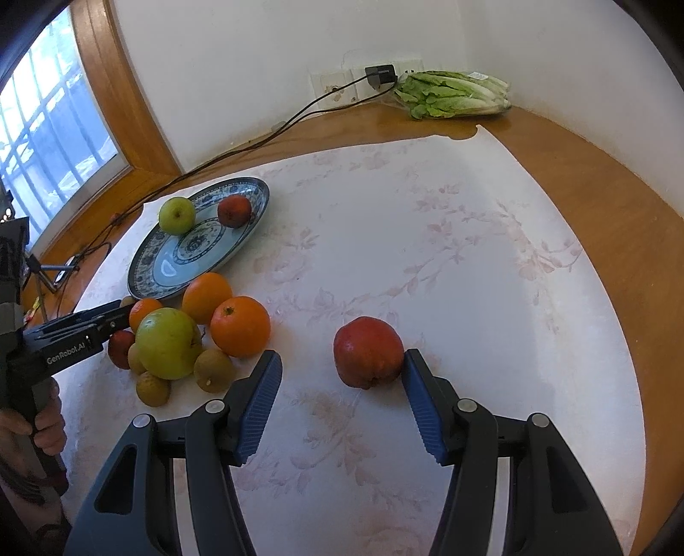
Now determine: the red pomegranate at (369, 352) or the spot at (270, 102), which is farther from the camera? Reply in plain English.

It would be the spot at (270, 102).

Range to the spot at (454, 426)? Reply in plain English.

The spot at (454, 426) sits about 0.069 metres away.

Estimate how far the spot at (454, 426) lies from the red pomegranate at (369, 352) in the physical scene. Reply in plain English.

Approximately 0.048 metres.

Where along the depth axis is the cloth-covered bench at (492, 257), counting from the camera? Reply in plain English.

Around 0.148 metres.

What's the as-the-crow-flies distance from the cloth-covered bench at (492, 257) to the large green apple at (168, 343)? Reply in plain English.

About 0.202 metres apart.

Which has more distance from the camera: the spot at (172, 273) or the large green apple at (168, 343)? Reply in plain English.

That's the spot at (172, 273).

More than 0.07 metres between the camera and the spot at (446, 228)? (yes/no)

yes

